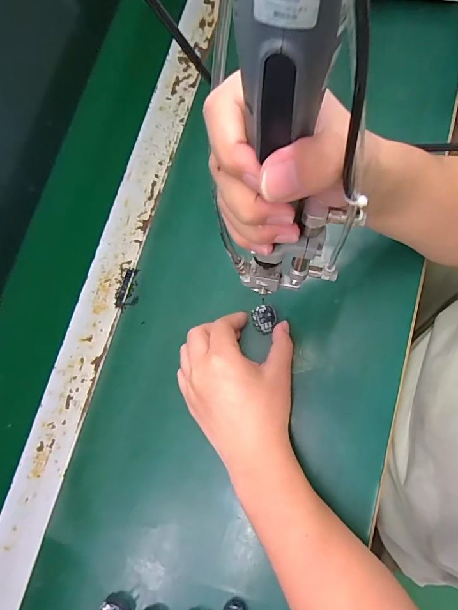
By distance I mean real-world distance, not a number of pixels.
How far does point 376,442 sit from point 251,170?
0.283 m

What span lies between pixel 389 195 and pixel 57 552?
42.5 centimetres

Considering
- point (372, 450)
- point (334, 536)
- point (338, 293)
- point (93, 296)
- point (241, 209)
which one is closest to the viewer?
point (241, 209)

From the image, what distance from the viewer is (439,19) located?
44.8cm

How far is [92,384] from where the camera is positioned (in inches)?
15.82

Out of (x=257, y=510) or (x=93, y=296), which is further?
(x=93, y=296)

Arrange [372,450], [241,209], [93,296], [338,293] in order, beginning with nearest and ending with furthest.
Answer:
[241,209], [372,450], [338,293], [93,296]

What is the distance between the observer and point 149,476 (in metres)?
0.366

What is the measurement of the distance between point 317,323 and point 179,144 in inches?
10.18

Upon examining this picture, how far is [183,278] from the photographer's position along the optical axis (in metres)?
0.419

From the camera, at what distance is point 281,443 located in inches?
11.82

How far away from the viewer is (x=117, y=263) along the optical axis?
1.421ft

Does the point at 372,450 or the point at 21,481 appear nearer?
the point at 372,450

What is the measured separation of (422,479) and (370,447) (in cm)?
7.4

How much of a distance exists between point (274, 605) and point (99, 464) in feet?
0.682

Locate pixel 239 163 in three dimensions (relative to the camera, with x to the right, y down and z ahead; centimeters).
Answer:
(0.7, -6.4, 18.1)

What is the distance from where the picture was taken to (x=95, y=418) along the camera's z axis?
0.386m

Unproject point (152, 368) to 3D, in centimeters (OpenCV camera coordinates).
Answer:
(-7.4, 6.7, 39.8)

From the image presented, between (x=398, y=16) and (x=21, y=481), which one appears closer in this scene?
(x=21, y=481)

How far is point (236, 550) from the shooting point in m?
0.339

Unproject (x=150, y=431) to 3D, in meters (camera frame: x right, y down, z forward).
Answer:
(-0.074, 0.127, 0.378)

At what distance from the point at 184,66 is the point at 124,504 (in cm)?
48.9

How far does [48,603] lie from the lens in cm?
35.4
